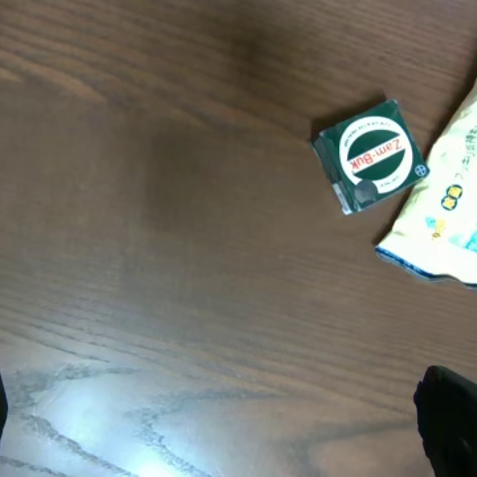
Input: In the real world, how wide is the teal packet at pixel (367, 150)?
A. 25 cm
B. 7 cm
C. 13 cm
Output: B. 7 cm
